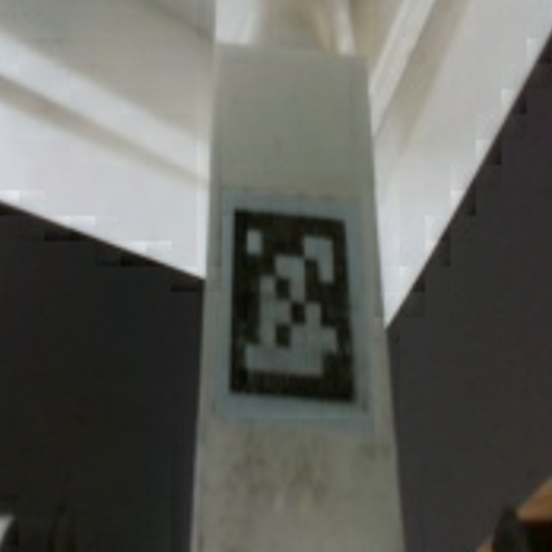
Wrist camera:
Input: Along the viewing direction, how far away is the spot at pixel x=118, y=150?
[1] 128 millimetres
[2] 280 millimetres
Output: 1
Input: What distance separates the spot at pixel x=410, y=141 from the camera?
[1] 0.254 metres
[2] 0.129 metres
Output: 2
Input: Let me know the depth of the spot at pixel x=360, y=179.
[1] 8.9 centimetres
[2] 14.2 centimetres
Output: 1
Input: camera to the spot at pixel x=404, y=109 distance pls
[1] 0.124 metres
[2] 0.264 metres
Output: 1
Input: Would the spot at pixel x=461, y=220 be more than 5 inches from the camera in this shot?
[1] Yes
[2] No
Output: 1
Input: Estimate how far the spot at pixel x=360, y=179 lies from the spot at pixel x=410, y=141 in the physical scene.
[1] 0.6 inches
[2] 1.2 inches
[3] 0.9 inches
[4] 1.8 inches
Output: 4
